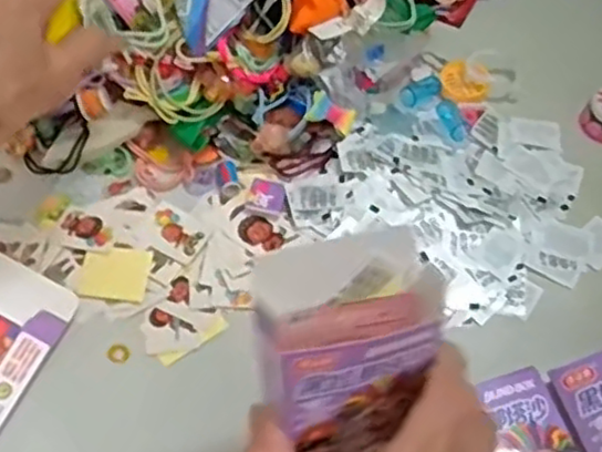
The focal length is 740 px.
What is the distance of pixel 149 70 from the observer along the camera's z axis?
1.479ft

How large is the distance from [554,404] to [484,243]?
103mm

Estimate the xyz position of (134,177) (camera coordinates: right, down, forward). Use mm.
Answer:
(-106, -31, 468)

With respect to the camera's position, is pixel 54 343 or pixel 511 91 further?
pixel 511 91

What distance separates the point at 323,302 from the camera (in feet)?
0.928

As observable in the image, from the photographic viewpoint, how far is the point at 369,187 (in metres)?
0.445

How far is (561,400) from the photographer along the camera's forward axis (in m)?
0.370

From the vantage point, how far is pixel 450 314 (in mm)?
415

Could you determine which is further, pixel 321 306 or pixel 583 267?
pixel 583 267

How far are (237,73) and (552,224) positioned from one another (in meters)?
0.212

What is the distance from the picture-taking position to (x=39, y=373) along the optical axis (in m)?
0.400

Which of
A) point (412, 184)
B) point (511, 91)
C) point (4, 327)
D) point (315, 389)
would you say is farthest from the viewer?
point (511, 91)

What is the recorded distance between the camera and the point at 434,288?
287 mm

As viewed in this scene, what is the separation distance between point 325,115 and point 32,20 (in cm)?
18.6

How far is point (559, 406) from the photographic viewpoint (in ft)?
1.213

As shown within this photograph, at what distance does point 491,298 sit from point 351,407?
15.5cm

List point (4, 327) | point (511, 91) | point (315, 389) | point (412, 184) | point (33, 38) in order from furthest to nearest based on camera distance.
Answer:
point (511, 91), point (412, 184), point (4, 327), point (33, 38), point (315, 389)

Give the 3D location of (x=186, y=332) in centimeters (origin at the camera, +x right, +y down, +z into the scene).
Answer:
(-6.4, 6.0, 41.2)

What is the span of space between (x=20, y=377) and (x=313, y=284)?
0.202m

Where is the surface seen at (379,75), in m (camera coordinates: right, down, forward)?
(0.054, -0.103, 0.507)

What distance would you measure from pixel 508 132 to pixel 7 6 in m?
0.306

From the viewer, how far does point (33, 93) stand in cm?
33.7
